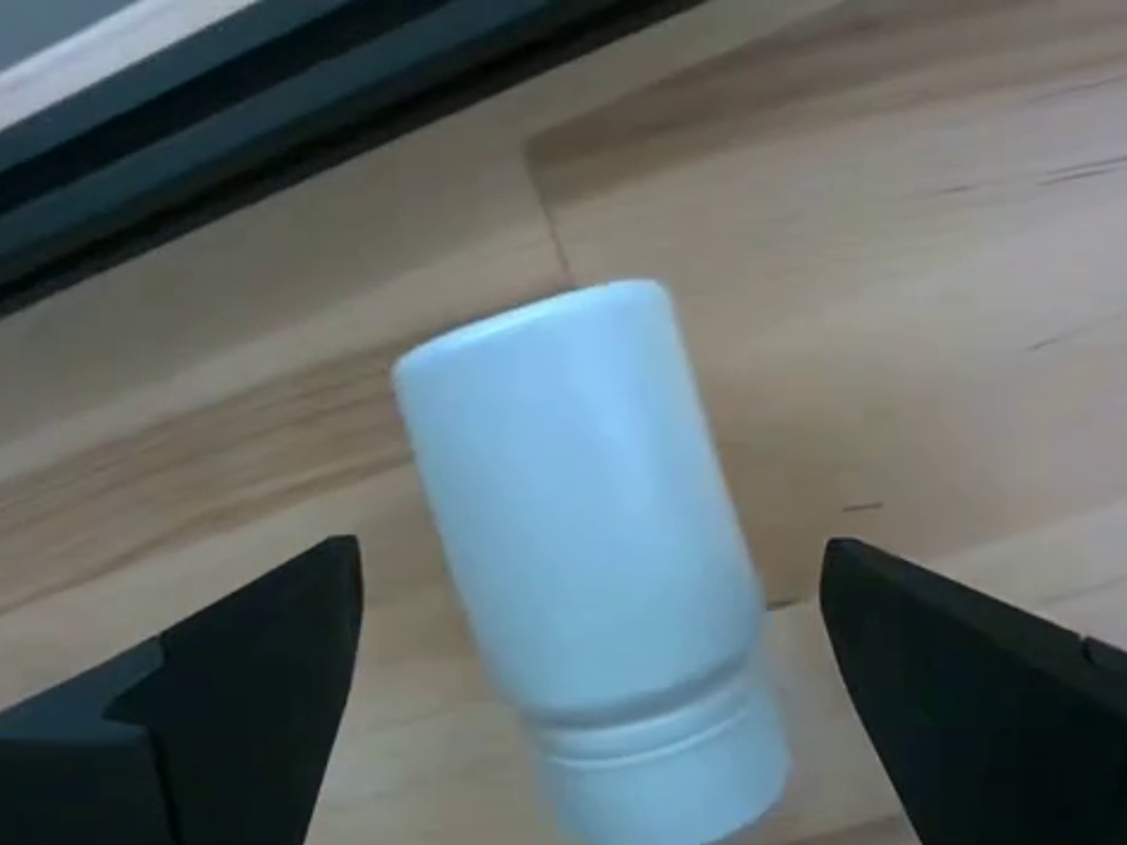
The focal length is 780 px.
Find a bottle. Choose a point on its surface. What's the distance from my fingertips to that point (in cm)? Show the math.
Where the fingertips would meet: at (596, 571), depth ≈ 11.0 cm
Bottle: at (588, 550), depth ≈ 10.1 cm
Ahead = object depth − fingertip depth = 10.1 − 11.0 = -0.9 cm
Right of the fingertips ≈ -0.2 cm
Down from the fingertips ≈ -0.4 cm
Straight-line distance = √(ahead² + right² + down²) = √((-0.9)² + (-0.2)² + (-0.4)²) = 1.0 cm
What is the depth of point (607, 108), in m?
0.130
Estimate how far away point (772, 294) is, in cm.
12.8
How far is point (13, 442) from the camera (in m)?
0.146
